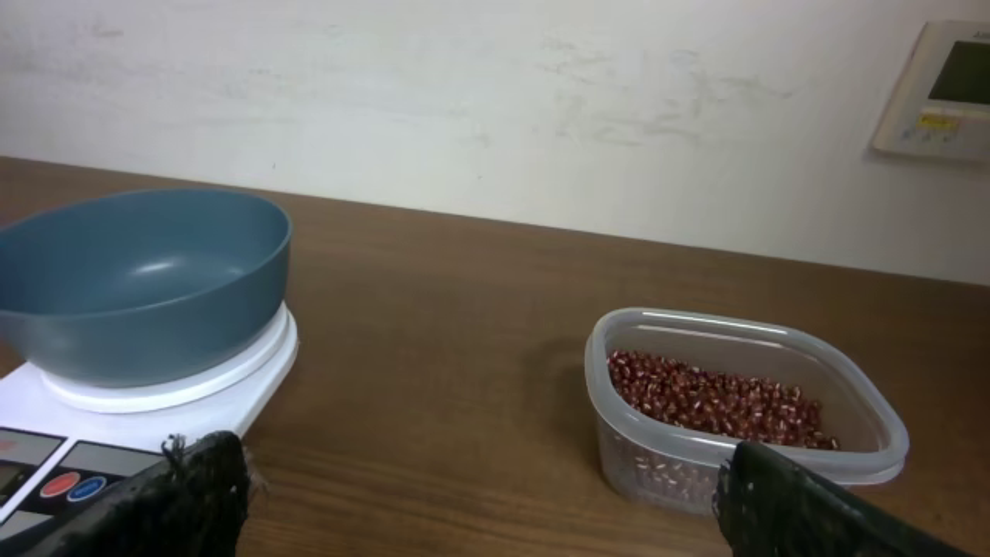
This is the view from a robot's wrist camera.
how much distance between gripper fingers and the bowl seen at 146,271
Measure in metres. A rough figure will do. Around 0.37 metres.
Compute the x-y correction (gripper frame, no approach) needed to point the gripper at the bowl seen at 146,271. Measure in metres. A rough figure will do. Left: 0.25 metres / down: 0.08 metres.
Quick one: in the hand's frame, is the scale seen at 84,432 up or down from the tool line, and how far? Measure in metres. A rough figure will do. Down: 0.12 metres.
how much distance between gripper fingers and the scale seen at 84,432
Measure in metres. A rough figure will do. Around 0.29 metres.
